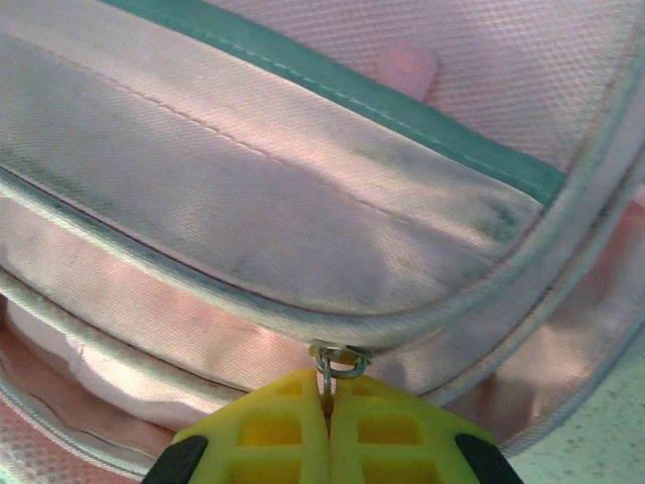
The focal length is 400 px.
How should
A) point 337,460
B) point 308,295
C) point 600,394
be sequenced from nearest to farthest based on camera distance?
point 337,460
point 308,295
point 600,394

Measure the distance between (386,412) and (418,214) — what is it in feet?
0.129

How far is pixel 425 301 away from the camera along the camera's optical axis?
0.257ft

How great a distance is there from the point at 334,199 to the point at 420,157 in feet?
0.067

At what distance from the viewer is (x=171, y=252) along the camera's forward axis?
3.12 inches

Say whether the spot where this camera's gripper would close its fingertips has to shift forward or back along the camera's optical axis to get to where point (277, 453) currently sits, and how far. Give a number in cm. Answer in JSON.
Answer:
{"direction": "back", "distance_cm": 3.4}

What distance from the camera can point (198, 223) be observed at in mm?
81

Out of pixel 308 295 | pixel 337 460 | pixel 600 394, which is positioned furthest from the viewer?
pixel 600 394

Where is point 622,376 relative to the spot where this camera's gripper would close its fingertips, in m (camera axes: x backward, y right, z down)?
(-0.098, 0.145, 0.029)

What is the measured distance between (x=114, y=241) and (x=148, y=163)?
0.018 metres

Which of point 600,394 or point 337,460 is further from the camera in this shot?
point 600,394

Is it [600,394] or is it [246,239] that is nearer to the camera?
[246,239]

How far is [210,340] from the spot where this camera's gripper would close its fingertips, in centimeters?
3.1

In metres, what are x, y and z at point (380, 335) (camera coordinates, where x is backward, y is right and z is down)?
(-0.076, 0.011, 0.017)

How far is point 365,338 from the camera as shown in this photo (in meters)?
0.076

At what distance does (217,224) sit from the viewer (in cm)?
8.1

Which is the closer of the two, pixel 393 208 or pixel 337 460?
pixel 337 460

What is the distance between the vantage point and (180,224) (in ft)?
0.265

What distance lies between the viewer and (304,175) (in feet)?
0.280

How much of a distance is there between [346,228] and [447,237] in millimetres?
21

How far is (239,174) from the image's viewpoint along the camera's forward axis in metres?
0.084

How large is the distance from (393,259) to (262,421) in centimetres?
4.0

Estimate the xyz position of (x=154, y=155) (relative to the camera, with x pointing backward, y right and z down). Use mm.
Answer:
(-84, -36, -19)

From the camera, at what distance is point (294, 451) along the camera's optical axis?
5.9 centimetres

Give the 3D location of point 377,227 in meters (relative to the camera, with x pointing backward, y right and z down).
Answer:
(-0.082, 0.011, -0.004)

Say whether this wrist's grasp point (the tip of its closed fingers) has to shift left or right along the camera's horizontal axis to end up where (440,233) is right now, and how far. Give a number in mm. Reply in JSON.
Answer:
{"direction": "right", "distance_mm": 23}
